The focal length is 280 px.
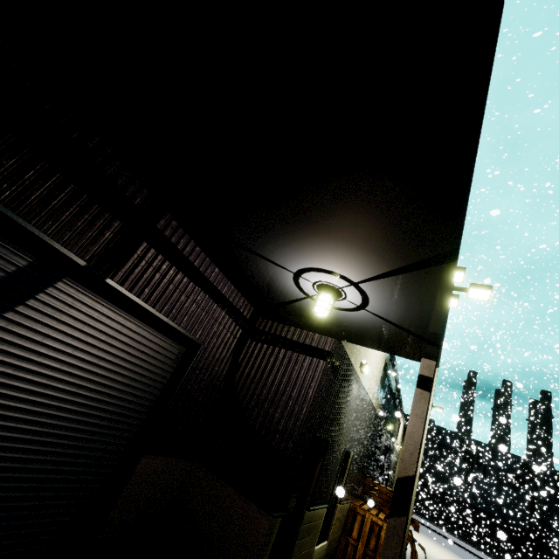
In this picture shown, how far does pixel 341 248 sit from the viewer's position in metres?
3.35

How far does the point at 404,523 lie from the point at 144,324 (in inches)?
195

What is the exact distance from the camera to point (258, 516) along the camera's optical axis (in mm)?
4871

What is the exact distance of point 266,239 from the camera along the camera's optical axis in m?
3.89

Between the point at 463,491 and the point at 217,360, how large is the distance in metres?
68.7

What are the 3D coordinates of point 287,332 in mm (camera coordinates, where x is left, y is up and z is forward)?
(-200, -1274, 6738)

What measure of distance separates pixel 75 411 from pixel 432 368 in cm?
572

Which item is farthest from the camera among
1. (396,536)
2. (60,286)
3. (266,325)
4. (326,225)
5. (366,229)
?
(266,325)

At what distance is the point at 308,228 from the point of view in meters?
3.29

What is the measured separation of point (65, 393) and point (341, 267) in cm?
419

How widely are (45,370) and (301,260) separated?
12.1ft

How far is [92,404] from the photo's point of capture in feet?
13.8

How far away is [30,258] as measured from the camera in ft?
11.0

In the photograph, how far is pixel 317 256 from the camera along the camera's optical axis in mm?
3711

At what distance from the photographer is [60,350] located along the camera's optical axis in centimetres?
376

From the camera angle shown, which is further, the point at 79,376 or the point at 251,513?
the point at 251,513

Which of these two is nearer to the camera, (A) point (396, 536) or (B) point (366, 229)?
(B) point (366, 229)

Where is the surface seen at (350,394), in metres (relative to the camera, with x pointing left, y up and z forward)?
(-2.05, -3.31, 8.05)

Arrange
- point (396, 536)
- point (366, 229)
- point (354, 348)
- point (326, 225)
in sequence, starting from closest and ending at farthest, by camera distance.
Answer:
point (366, 229)
point (326, 225)
point (396, 536)
point (354, 348)

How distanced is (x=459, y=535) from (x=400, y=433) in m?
31.5

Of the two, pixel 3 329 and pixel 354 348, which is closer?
pixel 3 329

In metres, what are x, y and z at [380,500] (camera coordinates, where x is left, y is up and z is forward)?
(-4.26, -9.34, 11.79)

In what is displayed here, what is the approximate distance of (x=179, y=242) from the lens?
4742 mm
